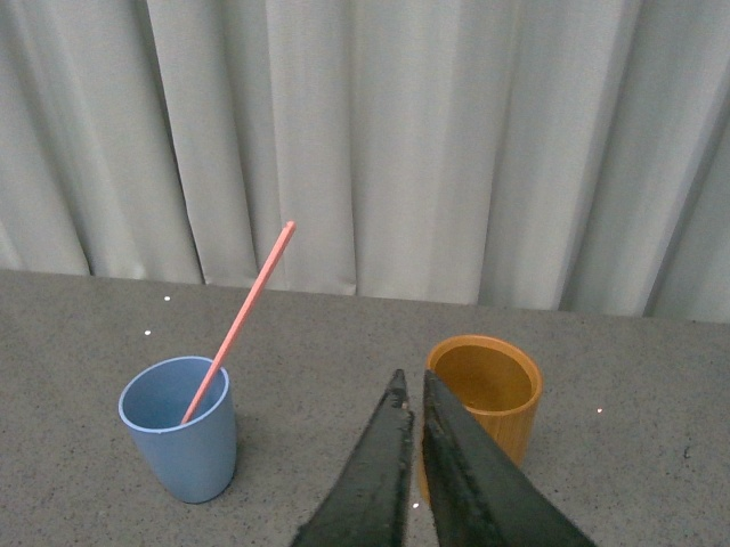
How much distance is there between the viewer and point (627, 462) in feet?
1.332

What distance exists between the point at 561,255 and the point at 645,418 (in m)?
0.213

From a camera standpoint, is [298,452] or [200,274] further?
[200,274]

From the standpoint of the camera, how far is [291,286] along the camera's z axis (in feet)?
2.121

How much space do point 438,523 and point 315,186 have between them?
1.638ft

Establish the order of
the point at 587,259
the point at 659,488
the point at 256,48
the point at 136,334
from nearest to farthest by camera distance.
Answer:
the point at 659,488 < the point at 256,48 < the point at 136,334 < the point at 587,259

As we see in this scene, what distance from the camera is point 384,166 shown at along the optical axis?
0.561 meters

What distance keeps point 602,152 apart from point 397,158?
0.805ft

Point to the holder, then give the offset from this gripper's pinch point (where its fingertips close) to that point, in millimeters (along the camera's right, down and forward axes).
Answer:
(485,393), offset (91, 72, 274)

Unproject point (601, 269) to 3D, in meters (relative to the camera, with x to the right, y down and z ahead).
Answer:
(0.324, -0.013, 0.619)

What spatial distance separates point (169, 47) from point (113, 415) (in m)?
0.388

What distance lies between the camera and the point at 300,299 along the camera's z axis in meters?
0.629

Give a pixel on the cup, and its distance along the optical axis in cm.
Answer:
(180, 446), 32.3 cm

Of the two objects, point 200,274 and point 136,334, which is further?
point 200,274

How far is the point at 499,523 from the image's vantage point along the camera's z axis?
6.2 centimetres

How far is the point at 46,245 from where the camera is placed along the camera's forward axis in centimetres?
67.0

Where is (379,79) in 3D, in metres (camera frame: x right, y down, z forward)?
(0.016, -0.228, 0.515)

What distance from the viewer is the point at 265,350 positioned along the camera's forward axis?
1.771 ft

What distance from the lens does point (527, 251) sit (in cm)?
60.1
